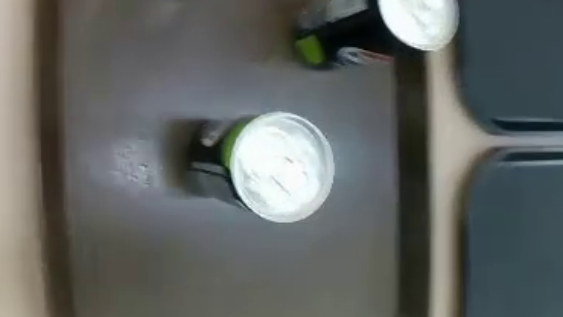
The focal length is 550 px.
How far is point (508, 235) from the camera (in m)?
0.495
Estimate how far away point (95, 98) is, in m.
0.332
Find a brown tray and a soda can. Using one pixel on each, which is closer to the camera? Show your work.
Brown tray: pixel (160, 270), depth ~ 36.5 cm
Soda can: pixel (270, 165), depth ~ 26.1 cm
Compare the depths: 26.1 < 36.5
Closer: soda can
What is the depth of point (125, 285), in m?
0.357
